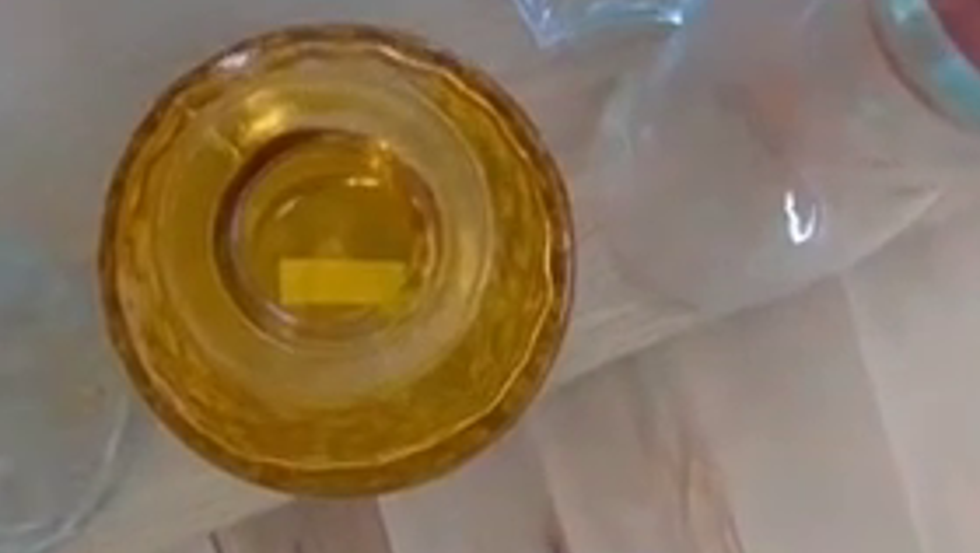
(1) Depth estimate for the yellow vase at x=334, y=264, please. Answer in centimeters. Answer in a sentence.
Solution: The photo places the yellow vase at x=334, y=264 at a depth of 15.2 cm.
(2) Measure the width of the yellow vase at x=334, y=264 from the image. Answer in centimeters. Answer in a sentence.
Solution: Side to side, the width of the yellow vase at x=334, y=264 is about 6.9 cm.
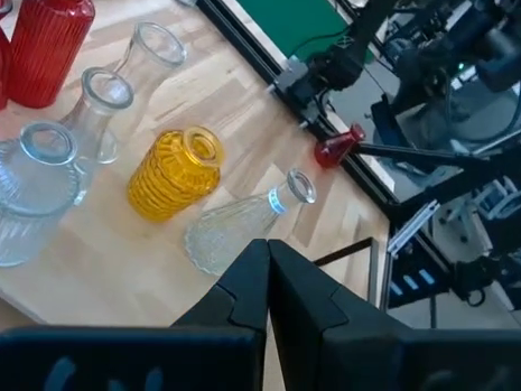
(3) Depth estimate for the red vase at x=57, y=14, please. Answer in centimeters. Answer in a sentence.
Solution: The photo places the red vase at x=57, y=14 at a depth of 27.9 cm.
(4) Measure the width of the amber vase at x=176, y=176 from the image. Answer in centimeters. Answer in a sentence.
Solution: Side to side, the width of the amber vase at x=176, y=176 is about 6.4 cm.
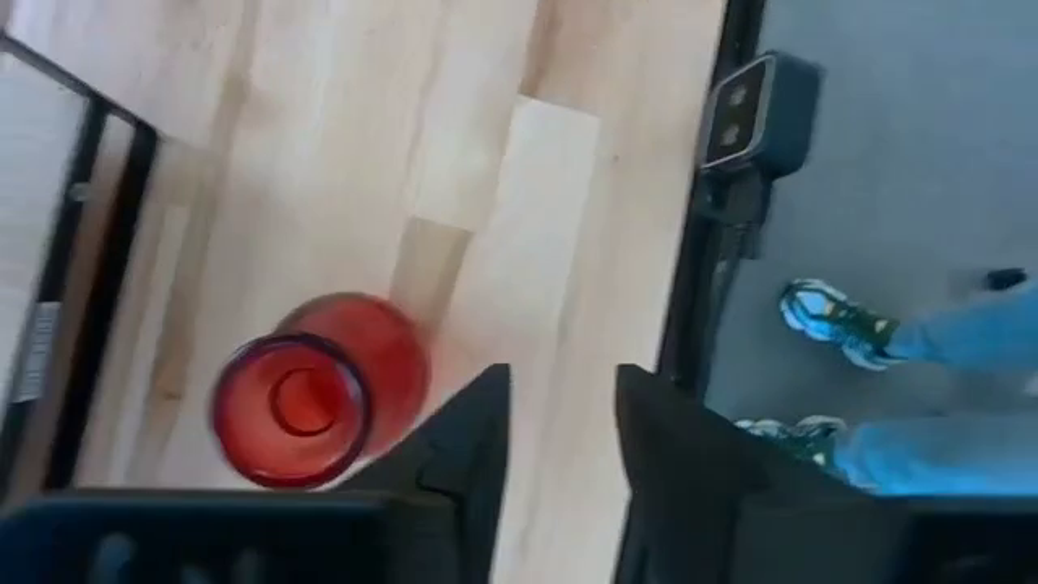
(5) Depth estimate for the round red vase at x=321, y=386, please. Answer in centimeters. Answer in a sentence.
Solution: The photo places the round red vase at x=321, y=386 at a depth of 15.1 cm.
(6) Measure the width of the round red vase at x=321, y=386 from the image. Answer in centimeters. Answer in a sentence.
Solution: Side to side, the width of the round red vase at x=321, y=386 is about 4.3 cm.
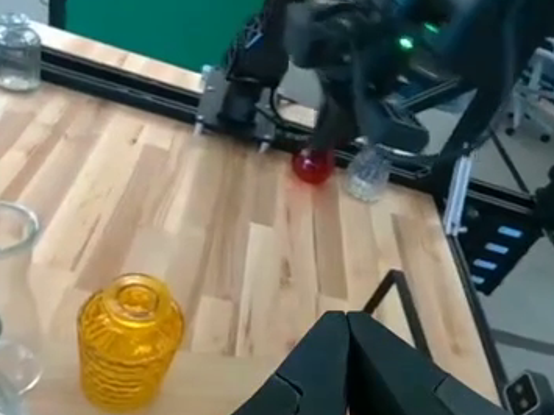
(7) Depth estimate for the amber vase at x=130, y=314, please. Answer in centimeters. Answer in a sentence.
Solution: The photo places the amber vase at x=130, y=314 at a depth of 33.4 cm.
